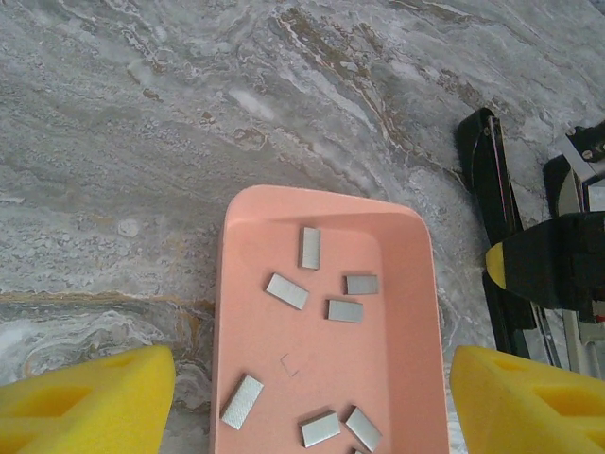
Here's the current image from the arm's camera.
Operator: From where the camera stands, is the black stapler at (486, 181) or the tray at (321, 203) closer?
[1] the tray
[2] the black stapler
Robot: [1] the tray
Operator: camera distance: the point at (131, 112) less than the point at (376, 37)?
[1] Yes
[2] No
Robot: [1] Yes
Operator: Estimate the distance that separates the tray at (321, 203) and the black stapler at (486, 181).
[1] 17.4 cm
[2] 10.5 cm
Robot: [1] 17.4 cm
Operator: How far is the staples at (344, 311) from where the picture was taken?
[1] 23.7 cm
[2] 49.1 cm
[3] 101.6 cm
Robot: [1] 23.7 cm
